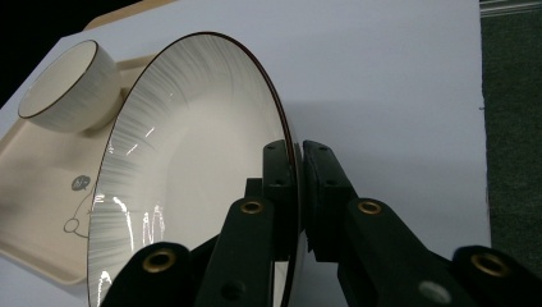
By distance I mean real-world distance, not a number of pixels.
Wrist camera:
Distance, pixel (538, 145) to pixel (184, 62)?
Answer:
The distance separating pixel (538, 145) and pixel (184, 62) is roughly 36.4 inches.
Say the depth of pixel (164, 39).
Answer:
Pixel (164, 39) has a depth from the camera of 15.5 inches.
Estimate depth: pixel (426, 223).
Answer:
Measured from the camera, pixel (426, 223) is 5.8 inches away.
